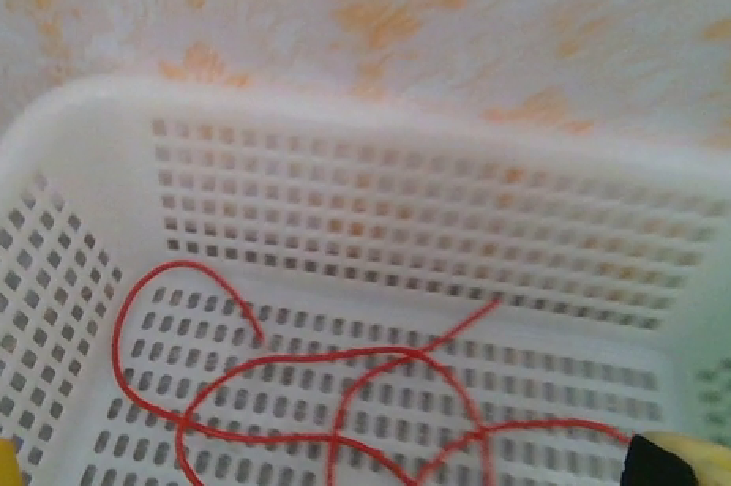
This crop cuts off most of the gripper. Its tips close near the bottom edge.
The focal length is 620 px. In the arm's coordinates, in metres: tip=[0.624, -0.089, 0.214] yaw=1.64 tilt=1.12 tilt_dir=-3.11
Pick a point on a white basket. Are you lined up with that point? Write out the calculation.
White basket: pixel (48, 144)
Going straight down, the gripper lands: below the image
Offset right in the image: about -0.107 m
Offset up in the image: about 0.160 m
Image right, in the arm's axes = (cos(yaw), sin(yaw)) = (cos(1.64), sin(1.64)) = (-0.069, 0.998)
Image up, in the arm's axes = (-sin(yaw), cos(yaw)) = (-0.998, -0.069)
Move = offset right * image right + offset up * image up = -0.107 * (-0.069, 0.998) + 0.160 * (-0.998, -0.069) = (-0.152, -0.118) m
Goal = tip + move = (0.624, -0.089) + (-0.152, -0.118) = (0.472, -0.207) m
Distance to move = sqrt((-0.152)^2 + (-0.118)^2) = 0.192 m
Lined up (within 0.02 m)? 0.192 >= 0.02, so no
